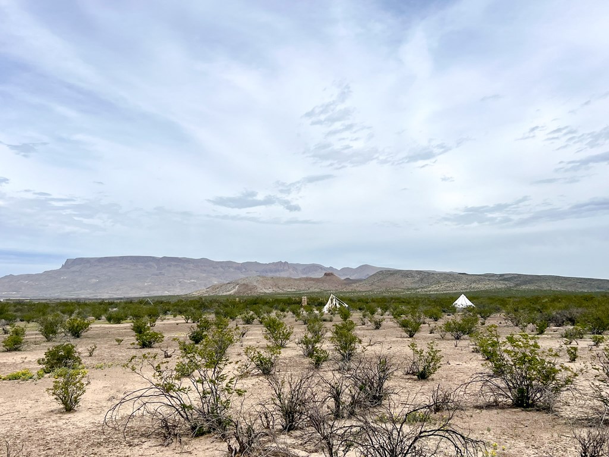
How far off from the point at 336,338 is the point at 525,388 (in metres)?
6.28

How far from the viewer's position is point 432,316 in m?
27.8

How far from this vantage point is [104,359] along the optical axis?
13766 millimetres

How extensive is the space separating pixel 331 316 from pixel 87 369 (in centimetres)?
2147

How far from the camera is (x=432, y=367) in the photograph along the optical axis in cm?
1014

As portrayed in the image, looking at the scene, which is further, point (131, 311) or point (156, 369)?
point (131, 311)

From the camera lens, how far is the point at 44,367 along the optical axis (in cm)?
1196

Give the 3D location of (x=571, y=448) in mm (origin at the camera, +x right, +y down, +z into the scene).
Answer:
(3799, 3130, 5602)

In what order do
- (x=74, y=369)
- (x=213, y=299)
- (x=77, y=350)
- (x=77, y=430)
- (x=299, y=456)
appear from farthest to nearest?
1. (x=213, y=299)
2. (x=77, y=350)
3. (x=74, y=369)
4. (x=77, y=430)
5. (x=299, y=456)

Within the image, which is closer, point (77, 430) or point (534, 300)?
point (77, 430)

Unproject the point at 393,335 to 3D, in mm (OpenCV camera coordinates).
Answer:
(4342, 5242, 19203)

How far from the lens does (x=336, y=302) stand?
37969mm

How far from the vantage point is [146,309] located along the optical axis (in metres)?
35.3

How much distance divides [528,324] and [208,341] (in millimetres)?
20151

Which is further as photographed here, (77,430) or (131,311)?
(131,311)

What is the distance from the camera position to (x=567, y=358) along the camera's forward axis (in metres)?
12.2

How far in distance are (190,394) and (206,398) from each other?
109 inches

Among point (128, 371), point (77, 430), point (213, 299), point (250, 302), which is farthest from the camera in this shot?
point (213, 299)

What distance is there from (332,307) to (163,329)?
14730 millimetres

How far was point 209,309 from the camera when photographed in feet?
132

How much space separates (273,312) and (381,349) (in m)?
25.4

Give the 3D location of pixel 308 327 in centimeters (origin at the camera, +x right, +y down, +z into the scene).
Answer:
(17, 427, 1695)

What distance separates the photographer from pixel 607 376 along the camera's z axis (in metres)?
8.63
